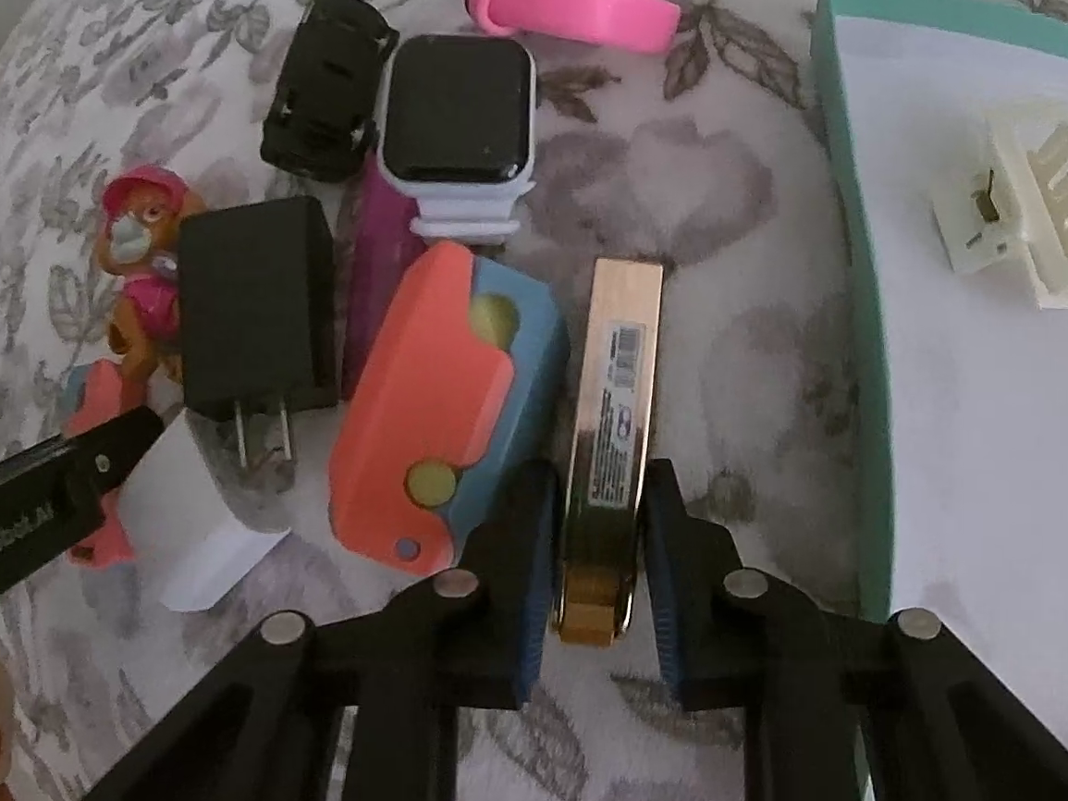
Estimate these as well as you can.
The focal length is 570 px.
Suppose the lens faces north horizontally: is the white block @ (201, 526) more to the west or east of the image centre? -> west
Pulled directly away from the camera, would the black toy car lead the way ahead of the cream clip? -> yes
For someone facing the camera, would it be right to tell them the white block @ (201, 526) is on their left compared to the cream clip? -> no
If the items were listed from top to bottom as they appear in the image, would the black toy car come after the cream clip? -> no
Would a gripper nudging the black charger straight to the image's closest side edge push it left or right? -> left
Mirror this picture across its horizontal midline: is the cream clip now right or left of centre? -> right
